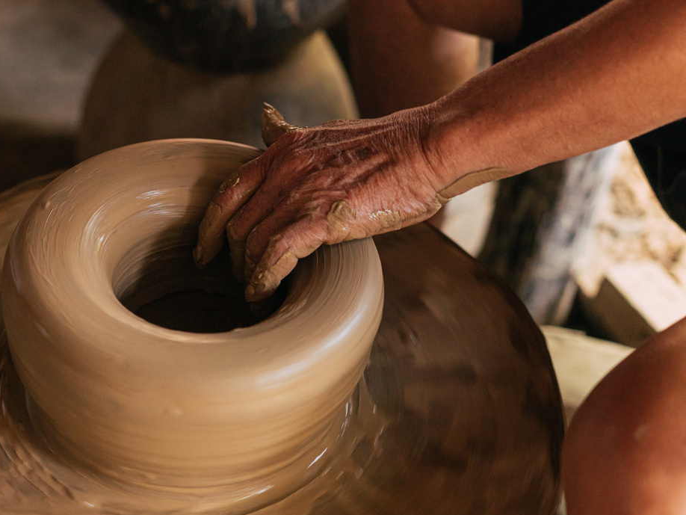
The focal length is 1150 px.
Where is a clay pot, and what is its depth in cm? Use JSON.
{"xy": [169, 371], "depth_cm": 71.0}
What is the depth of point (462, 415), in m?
0.84
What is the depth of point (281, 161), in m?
0.81
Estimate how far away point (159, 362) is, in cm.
71.2
